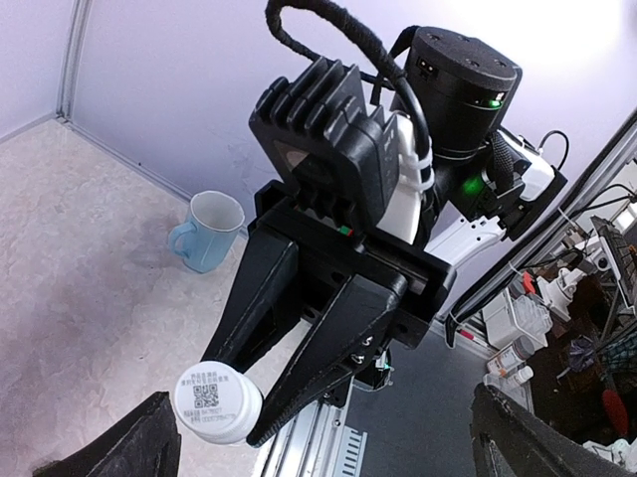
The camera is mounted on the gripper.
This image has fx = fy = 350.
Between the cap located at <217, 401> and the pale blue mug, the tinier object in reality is the cap.
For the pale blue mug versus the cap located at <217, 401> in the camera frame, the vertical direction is up.
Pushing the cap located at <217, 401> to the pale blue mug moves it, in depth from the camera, farther
